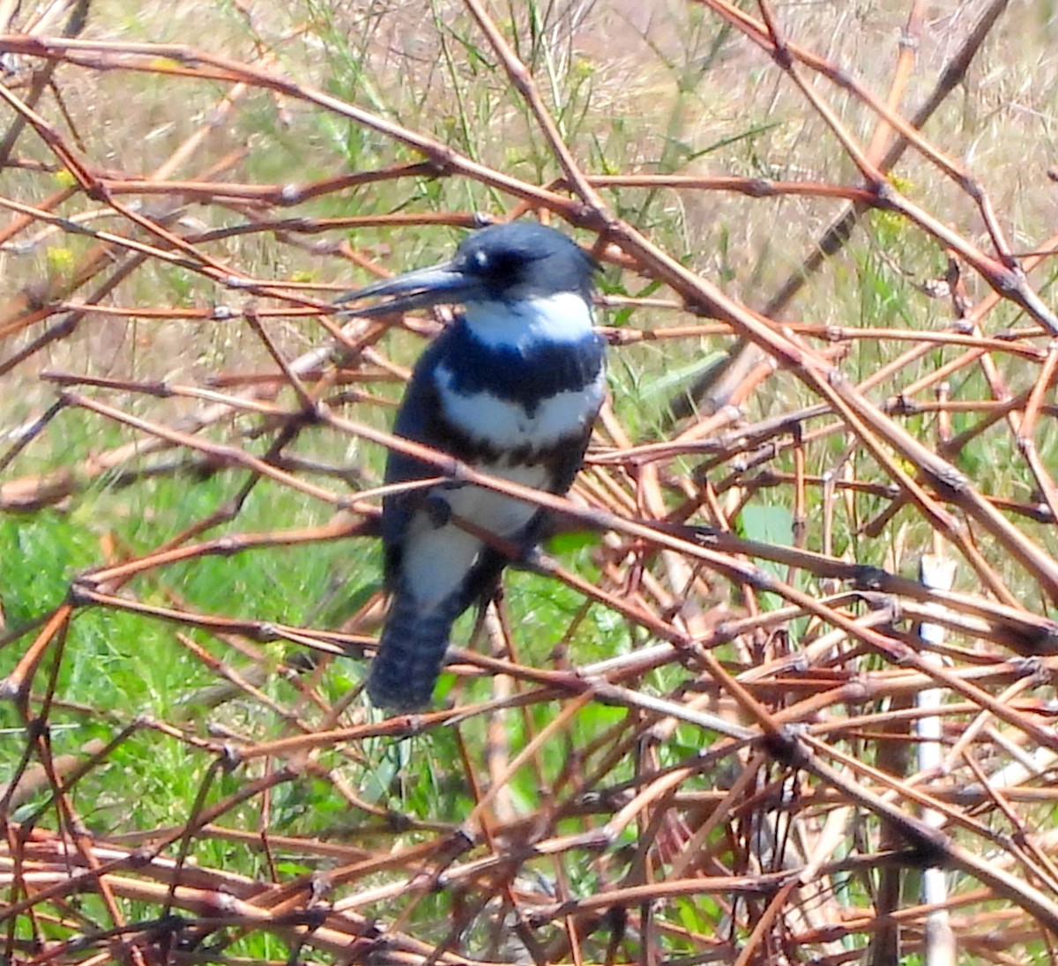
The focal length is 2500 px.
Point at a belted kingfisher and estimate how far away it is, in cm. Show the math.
Position in the image: (488, 426)
Edges: (400, 709), (540, 226)
Span in pixels = √((540 − 400)² + (709 − 226)²) = 503 px
Physical span ≈ 19.5 cm
Depth = focal length × physical span / span in pixels = 2500 × 19.5 / 503 = 96.9 cm
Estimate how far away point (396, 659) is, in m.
0.95
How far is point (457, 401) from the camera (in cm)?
96.6
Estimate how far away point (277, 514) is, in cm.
119.7
